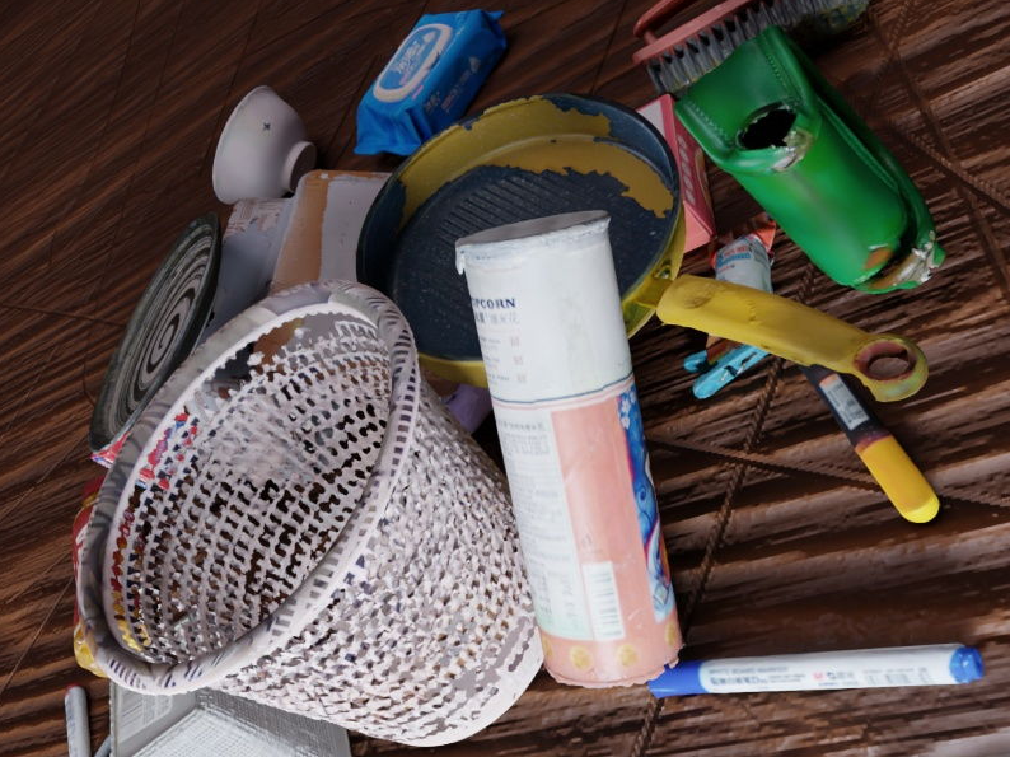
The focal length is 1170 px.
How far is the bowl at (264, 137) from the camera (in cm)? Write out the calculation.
Edge pixels: (264, 85), (264, 200)
Actual span parallel to the image plane ~ 10.9 cm
Span in the image = 200 - 85 = 115 px
Depth = focal length * actual span / span in the image = 1170 * 10.9 / 115 = 110.9 cm
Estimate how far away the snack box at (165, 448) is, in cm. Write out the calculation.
Edge pixels: (186, 408), (145, 485)
Actual span parallel to the image plane ~ 6.8 cm
Span in the image = sqrt((186 - 145)**2 + (485 - 408)**2) = 87 px
Depth = focal length * actual span / span in the image = 1170 * 6.8 / 87 = 91.4 cm
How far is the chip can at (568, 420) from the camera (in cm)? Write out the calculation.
Edge pixels: (529, 221), (610, 687)
Actual span parallel to the image plane ~ 22.4 cm
Span in the image = sqrt((610 - 529)**2 + (687 - 221)**2) = 473 px
Depth = focal length * actual span / span in the image = 1170 * 22.4 / 473 = 55.4 cm
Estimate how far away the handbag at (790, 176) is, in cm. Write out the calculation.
Edge pixels: (722, 61), (915, 287)
Actual span parallel to the image plane ~ 15.2 cm
Span in the image = sqrt((915 - 722)**2 + (287 - 61)**2) = 297 px
Depth = focal length * actual span / span in the image = 1170 * 15.2 / 297 = 59.9 cm
